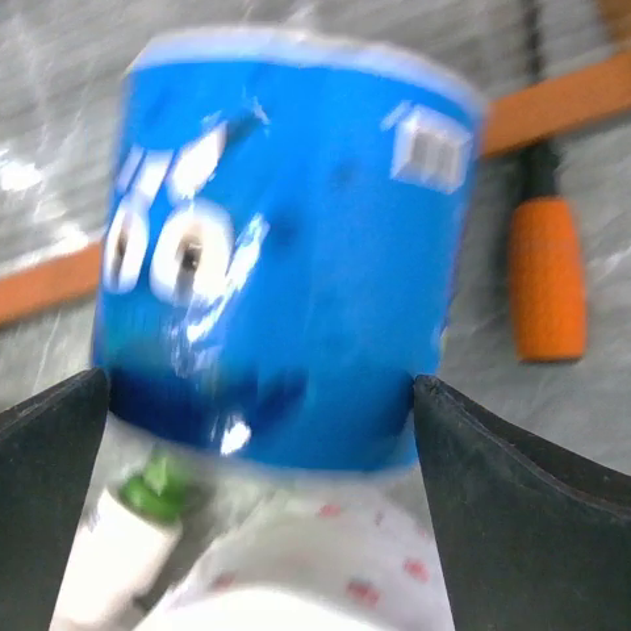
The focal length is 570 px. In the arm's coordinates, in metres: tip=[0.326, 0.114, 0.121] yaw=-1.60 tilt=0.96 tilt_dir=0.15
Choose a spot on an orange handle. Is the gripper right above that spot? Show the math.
Orange handle: at (547, 268)
Going straight down, the gripper lands at: (255, 384)
Error right in the picture ≈ 0.089 m
Error up in the picture ≈ 0.041 m
Picture right, in the arm's axes = (cos(yaw), sin(yaw)) = (cos(-1.60), sin(-1.60)) = (-0.029, -1.000)
Picture up, in the arm's axes = (-sin(yaw), cos(yaw)) = (1.000, -0.029)
Move = error right × picture right + error up × picture up = 0.089 × (-0.029, -1.000) + 0.041 × (1.000, -0.029) = (0.038, -0.090) m
New position = tip + move = (0.326, 0.114) + (0.038, -0.090) = (0.364, 0.024) m
Distance to move = √(0.038² + (-0.090)²) = 0.098 m
Lined up (within 0.02 m)? 0.098 ≥ 0.02, so no
